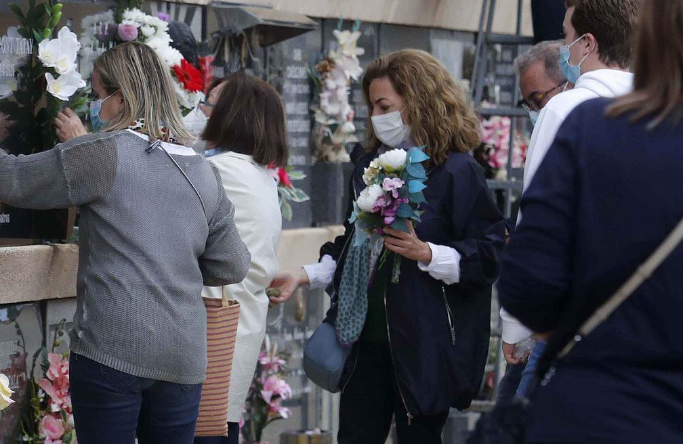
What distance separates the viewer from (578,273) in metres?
6.09

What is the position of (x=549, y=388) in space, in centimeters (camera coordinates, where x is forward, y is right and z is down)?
(610, 32, 26)

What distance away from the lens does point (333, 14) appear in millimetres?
15925

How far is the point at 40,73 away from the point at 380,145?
1052mm

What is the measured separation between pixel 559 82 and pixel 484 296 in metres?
0.70

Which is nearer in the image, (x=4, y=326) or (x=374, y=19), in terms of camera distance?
(x=4, y=326)

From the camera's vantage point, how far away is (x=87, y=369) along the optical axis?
415 inches

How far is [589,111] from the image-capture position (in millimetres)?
6084

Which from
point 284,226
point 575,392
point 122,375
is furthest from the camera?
point 284,226

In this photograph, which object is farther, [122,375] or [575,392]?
[122,375]

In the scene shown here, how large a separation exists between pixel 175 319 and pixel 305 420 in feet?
17.8

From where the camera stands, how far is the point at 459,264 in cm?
1152

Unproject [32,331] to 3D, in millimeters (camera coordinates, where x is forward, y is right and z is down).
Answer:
(12188, -946, 336)

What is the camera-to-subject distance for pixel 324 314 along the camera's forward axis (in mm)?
16278

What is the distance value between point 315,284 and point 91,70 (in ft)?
3.18

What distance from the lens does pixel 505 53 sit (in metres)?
19.3

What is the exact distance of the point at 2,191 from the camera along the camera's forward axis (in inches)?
412

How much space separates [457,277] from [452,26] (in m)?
6.61

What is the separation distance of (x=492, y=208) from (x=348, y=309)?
0.53 metres

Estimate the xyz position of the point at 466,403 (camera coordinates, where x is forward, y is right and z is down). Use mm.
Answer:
(11803, 370, 538)

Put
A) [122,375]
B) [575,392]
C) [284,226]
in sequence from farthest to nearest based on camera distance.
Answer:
1. [284,226]
2. [122,375]
3. [575,392]

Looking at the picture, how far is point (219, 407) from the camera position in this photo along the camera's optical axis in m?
11.6
